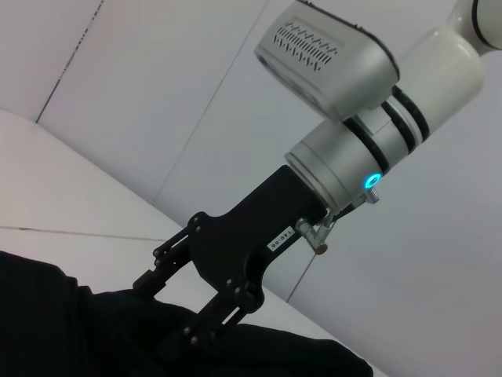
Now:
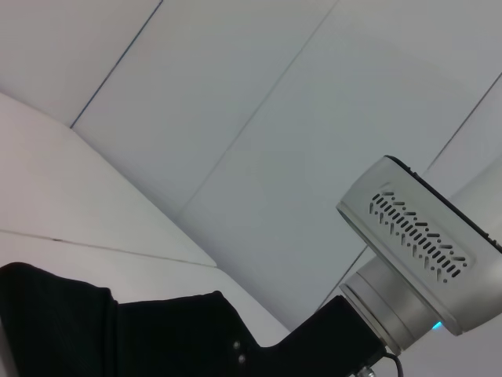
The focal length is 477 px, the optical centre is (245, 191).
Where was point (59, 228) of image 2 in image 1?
[26, 218]
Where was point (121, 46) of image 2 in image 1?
[76, 32]
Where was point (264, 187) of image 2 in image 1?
[238, 158]
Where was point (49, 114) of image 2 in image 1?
[11, 111]
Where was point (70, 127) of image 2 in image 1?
[36, 122]
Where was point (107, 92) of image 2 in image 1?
[68, 81]
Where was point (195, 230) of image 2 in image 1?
[175, 210]
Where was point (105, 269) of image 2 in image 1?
[78, 253]
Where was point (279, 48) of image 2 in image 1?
[236, 15]
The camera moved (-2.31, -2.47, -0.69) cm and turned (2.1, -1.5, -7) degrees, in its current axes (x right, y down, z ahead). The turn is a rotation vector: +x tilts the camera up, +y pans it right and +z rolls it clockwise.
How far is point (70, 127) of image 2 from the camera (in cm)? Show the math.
Match in image 1: (36, 122)
Lens distortion: small
With the camera's turn undone = (36, 122) rotated by (-2.1, 1.5, 7) degrees = (60, 117)
Parallax in x = 60 - 70 = -10 px
Pixels from centre = 60 - 245 = -185 px
Depth = (focal length * move right - pixels from centre * move ahead) / parallax = (477 * (-2.31) - (-185) * (-0.69)) / (-10) = (-1101.87 - 127.65) / (-10) = -1229.52 / (-10) = 123.0 cm
